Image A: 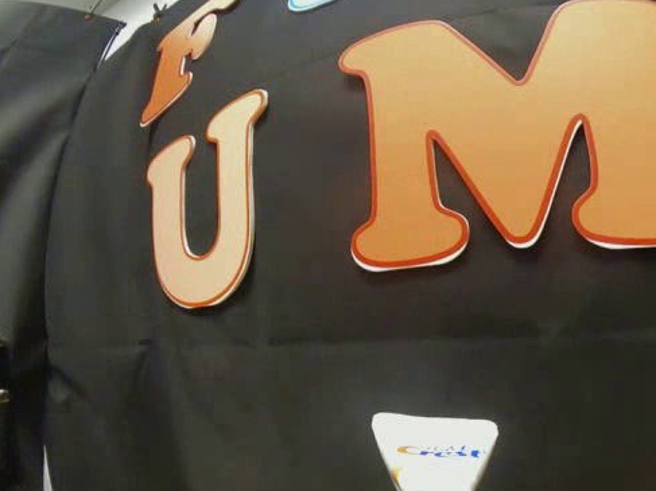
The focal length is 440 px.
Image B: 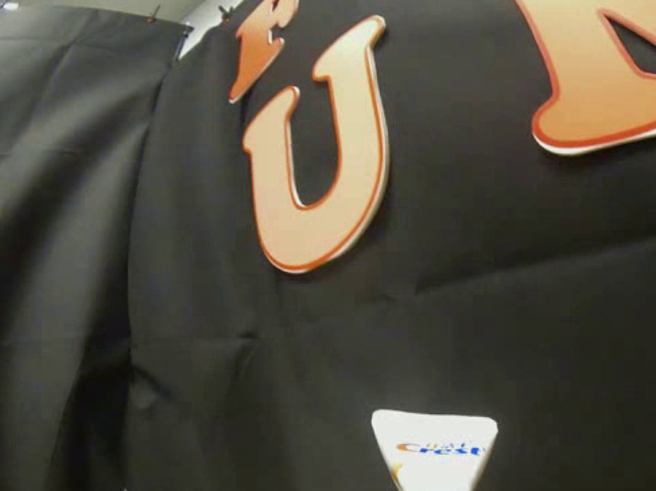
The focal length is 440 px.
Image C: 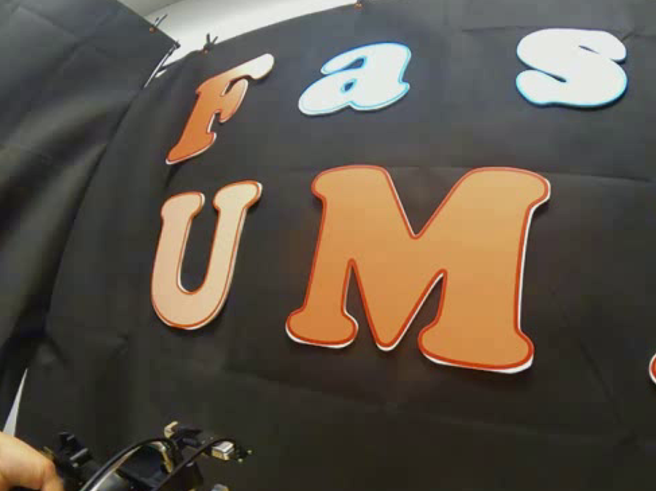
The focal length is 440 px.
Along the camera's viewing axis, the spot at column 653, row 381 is 37 centimeters out.
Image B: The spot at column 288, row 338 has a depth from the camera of 50 centimeters.
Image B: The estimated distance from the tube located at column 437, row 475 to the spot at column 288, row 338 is 39 centimeters.
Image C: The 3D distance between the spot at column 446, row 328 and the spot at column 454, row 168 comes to 27 centimeters.
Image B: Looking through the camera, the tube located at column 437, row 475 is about 13 centimeters away.
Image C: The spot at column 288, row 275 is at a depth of 68 centimeters.
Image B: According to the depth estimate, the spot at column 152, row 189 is 77 centimeters from the camera.
